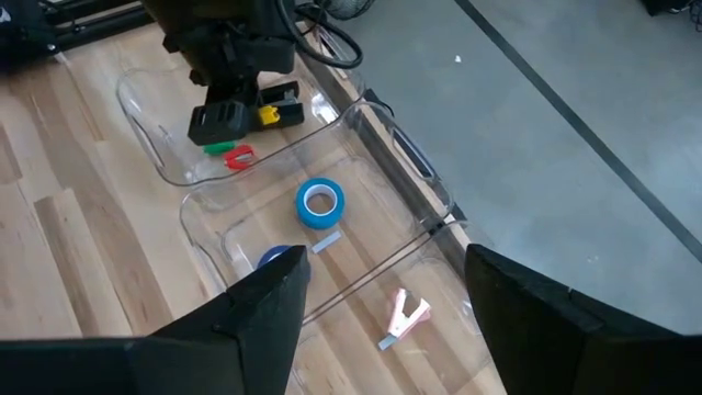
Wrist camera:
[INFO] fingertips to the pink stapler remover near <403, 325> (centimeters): right by 4.2, down by 23.3 and forward by 24.4
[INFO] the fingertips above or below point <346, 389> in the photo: above
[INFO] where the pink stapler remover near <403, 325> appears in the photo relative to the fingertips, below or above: below
